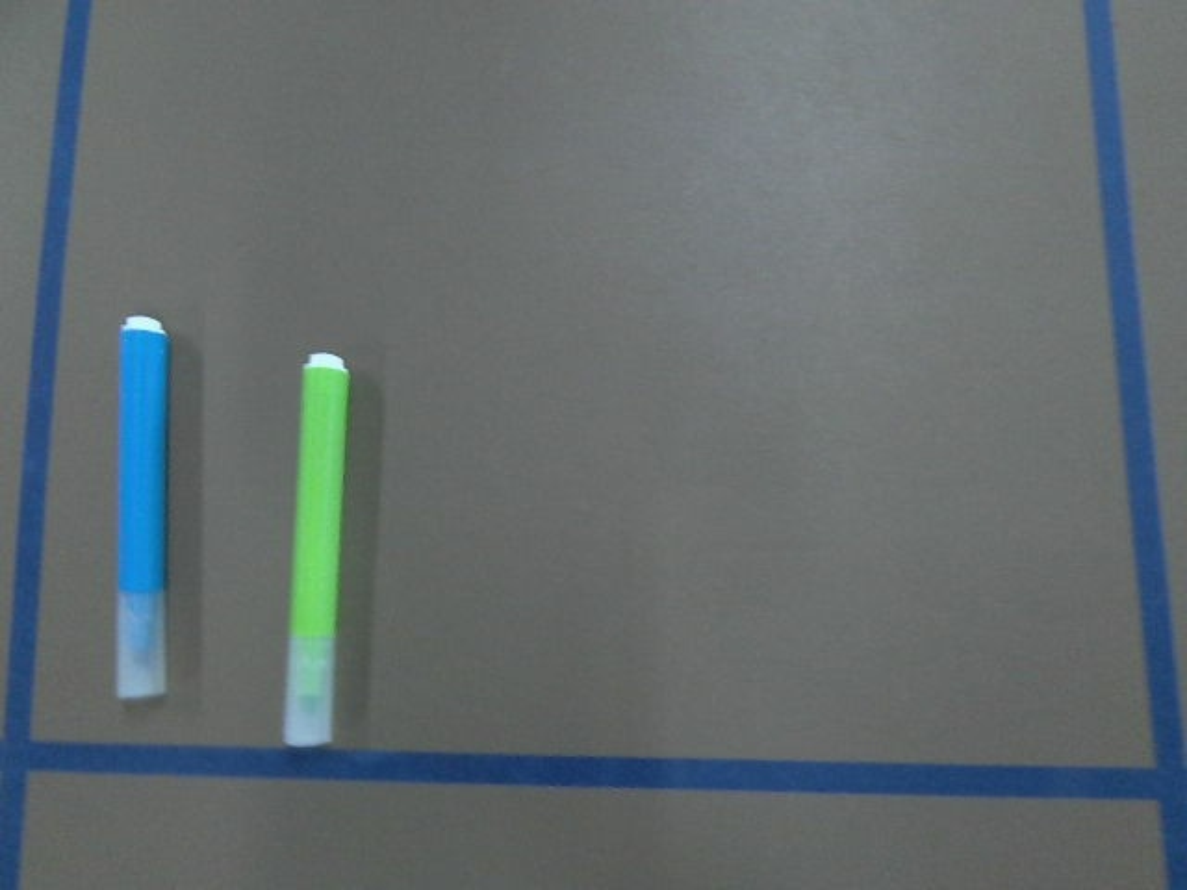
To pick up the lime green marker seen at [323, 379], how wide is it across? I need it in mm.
16 millimeters
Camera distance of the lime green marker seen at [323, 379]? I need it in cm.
30.5 centimeters
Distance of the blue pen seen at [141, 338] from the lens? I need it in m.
0.311 meters
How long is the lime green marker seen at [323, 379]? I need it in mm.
136 millimeters
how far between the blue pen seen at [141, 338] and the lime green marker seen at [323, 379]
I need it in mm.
70 millimeters
